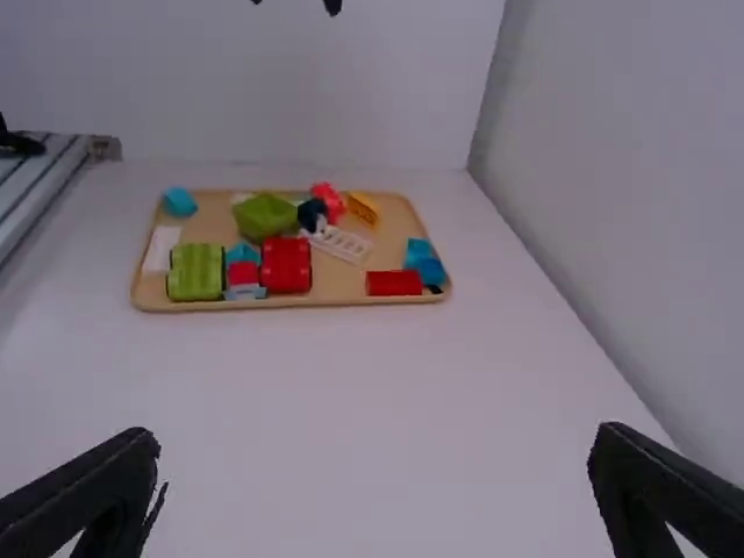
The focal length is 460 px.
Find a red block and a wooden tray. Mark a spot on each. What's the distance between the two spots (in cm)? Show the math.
Red block: pixel (401, 281), depth ≈ 55.0 cm
Wooden tray: pixel (337, 279), depth ≈ 56.7 cm
Difference across the image ≈ 7.8 cm
Depth difference = 56.7 - 55.0 = 1.7 cm
Total distance = √(difference across the image² + depth difference²) = √(7.8² + 1.7²) = 8.0 cm
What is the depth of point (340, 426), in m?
0.41
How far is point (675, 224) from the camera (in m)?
0.46
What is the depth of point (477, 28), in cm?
74.7
